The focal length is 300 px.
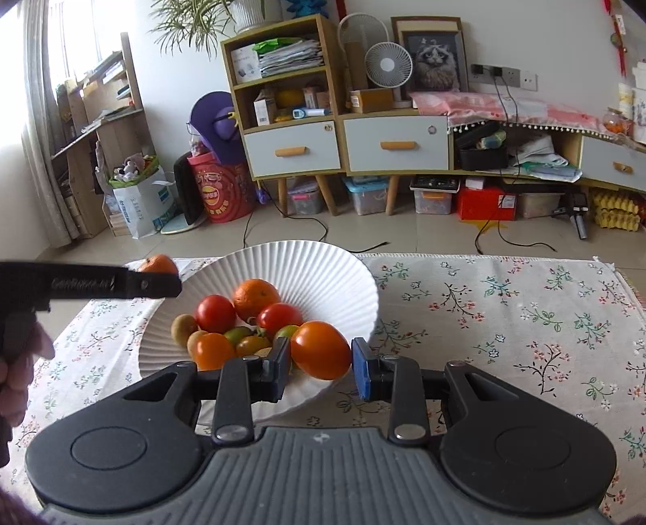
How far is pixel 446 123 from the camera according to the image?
0.878m

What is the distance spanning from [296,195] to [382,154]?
0.401 m

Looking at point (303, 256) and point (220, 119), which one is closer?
point (303, 256)

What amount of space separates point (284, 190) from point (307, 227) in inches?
7.78

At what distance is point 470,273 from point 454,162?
32.51 inches

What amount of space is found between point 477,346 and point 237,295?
0.687 feet

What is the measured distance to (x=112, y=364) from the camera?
0.851ft

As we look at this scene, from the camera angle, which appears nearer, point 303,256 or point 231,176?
point 303,256

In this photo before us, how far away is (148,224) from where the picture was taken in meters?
1.432

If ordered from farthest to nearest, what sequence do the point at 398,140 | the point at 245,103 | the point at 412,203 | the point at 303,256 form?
the point at 412,203 > the point at 245,103 > the point at 398,140 > the point at 303,256

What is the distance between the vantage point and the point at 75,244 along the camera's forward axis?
67.55 inches

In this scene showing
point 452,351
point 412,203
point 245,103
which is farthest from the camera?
point 412,203

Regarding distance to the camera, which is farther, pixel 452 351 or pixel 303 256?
pixel 303 256

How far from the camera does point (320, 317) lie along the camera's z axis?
250mm

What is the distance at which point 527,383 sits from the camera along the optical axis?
0.176 meters

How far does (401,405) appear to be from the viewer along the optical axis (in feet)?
0.214

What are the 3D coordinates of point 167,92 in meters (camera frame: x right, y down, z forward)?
(-0.828, -0.925, 1.273)

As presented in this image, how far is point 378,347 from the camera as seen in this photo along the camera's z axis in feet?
0.792

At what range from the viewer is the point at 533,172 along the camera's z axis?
2.752 ft

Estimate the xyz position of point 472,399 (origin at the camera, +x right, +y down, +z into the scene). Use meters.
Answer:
(0.038, 0.034, 0.064)

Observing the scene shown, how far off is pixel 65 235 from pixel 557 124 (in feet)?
9.326

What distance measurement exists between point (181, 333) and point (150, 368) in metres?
0.041

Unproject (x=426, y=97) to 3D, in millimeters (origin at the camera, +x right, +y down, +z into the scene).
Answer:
(365, -585, 909)
